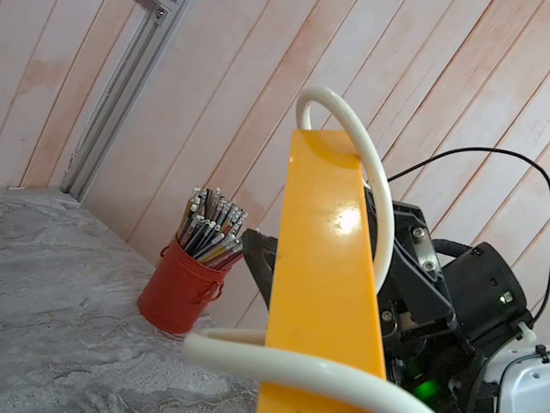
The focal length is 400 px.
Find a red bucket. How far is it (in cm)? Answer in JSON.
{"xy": [183, 285], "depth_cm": 55.6}
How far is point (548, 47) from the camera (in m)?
0.629
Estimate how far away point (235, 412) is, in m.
0.530
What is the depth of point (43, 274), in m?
0.510
